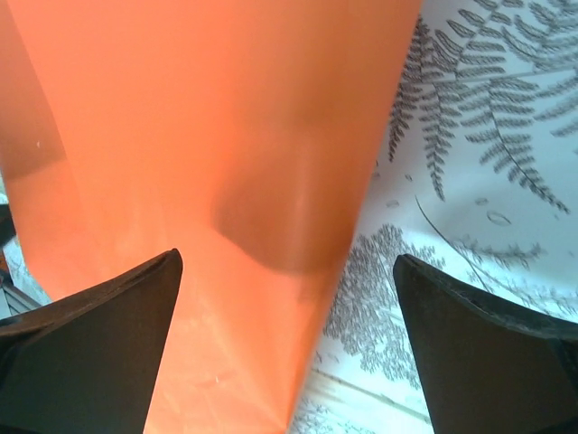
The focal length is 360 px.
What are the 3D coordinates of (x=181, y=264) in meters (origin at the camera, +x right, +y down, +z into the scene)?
(-0.048, 0.021, 0.154)

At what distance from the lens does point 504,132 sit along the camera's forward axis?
0.13m

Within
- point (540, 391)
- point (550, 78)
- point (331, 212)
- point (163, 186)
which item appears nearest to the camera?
point (540, 391)

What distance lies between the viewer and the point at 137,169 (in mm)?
207

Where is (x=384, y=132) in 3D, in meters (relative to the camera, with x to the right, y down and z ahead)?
(0.042, -0.037, 0.160)

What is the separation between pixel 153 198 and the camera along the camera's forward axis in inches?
8.23

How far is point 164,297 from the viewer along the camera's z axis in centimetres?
13.2

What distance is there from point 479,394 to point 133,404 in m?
0.10

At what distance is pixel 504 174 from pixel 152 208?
18.3 centimetres

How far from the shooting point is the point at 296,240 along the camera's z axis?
179mm

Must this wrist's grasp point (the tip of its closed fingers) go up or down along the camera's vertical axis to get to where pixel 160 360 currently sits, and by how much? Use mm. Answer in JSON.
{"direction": "down", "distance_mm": 33}

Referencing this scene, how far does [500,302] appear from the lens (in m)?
0.09

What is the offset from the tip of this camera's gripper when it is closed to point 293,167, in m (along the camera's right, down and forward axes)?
(0.003, -0.042, 0.017)

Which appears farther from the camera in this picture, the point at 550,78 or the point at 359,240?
the point at 359,240

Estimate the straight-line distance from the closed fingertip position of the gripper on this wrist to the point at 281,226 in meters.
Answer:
0.03

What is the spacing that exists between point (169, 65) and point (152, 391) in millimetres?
148

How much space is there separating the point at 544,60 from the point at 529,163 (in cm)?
3.5

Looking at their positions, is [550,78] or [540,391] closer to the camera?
[540,391]

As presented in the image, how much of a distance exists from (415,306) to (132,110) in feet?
0.57

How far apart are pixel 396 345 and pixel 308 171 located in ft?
0.34

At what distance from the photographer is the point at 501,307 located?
0.290ft

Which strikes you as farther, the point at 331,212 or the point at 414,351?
the point at 331,212

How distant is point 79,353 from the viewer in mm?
79

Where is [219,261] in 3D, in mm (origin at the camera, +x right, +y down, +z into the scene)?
(-41, 26, 203)

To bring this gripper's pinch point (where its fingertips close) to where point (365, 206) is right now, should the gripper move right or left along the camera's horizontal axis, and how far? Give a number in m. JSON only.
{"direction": "right", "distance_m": 0.039}

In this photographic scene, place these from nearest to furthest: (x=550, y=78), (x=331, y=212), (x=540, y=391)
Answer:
(x=540, y=391)
(x=550, y=78)
(x=331, y=212)

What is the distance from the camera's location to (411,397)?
7.53 inches
